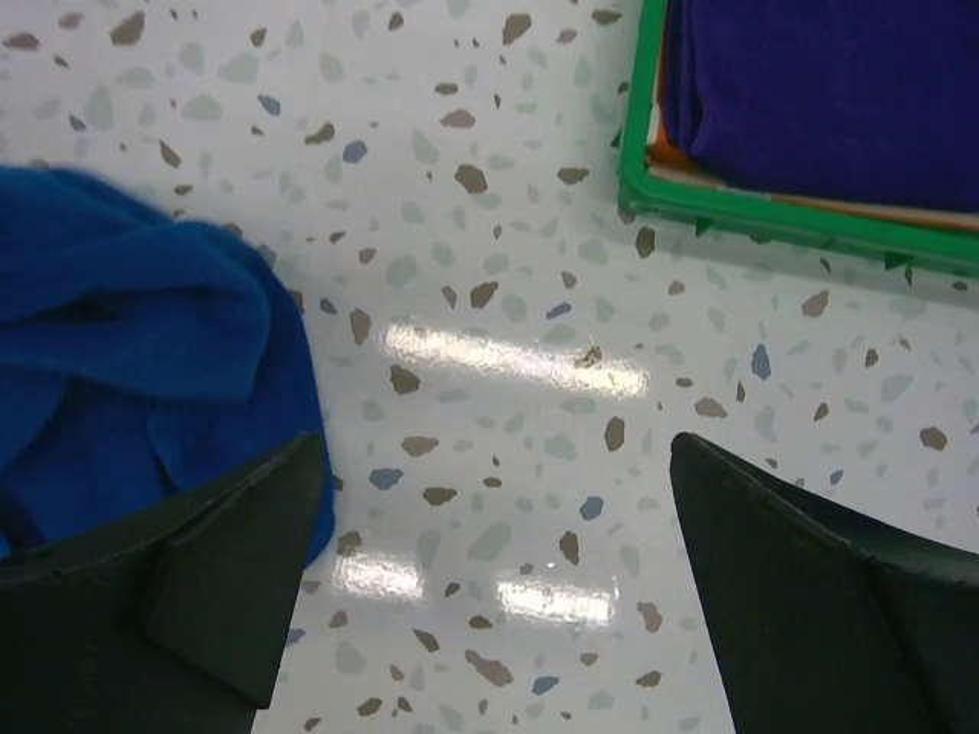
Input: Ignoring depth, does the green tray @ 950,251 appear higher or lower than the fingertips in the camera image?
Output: higher
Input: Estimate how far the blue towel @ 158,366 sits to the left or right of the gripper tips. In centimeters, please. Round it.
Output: left by 18
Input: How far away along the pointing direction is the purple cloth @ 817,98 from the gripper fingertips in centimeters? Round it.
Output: 26
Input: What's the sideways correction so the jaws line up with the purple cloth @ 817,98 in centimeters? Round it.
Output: right by 18
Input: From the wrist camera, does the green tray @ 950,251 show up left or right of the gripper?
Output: right
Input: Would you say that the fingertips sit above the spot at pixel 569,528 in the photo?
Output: yes
